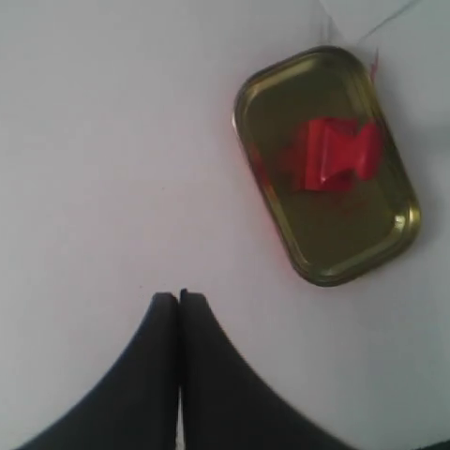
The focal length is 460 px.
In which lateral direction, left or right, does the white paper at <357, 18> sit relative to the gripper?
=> Pretty sure it's right.
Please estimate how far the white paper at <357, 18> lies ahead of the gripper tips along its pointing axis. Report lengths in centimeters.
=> 19.6 cm along the approach axis.
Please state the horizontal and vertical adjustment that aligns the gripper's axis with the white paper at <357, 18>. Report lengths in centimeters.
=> Go 10.8 cm to the right and 7.8 cm up.
